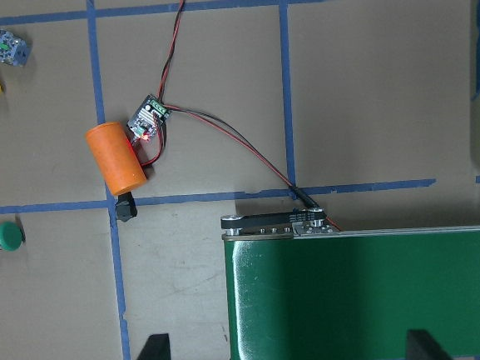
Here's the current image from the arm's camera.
- If x runs from the photo's left edge rightward, is the orange plastic cylinder @ (109,145)'s x minus the green button @ (9,233)'s x positive?
= yes
- If y counts upward from the bottom of the image, does max(y of the green button @ (9,233), y of the orange plastic cylinder @ (109,145)) equal the y of the green button @ (9,233)?
= no
- A lid slides in horizontally and hides the green button @ (9,233) only after hiding the orange plastic cylinder @ (109,145). From which side of the image does it enter: left or right?
= right
